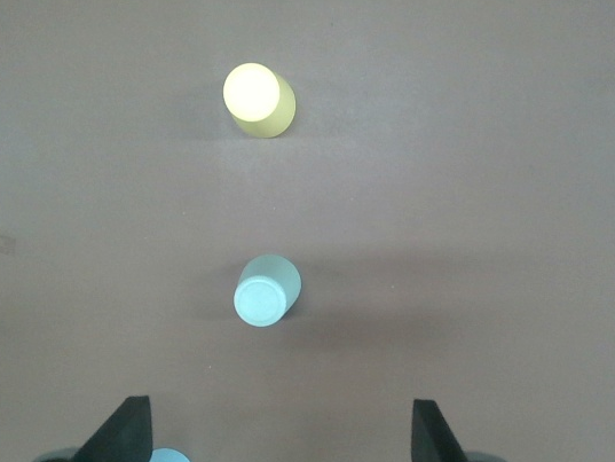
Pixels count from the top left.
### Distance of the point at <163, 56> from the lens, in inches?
20.7 inches or so.

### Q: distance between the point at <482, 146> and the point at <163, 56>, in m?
The distance is about 0.388 metres.

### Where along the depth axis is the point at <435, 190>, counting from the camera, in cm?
Close to 52.8 centimetres.

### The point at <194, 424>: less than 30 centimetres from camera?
no

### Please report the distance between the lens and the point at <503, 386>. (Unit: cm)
Looks like 55.2 centimetres.

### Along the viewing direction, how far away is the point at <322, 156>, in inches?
Somewhere near 20.9 inches.

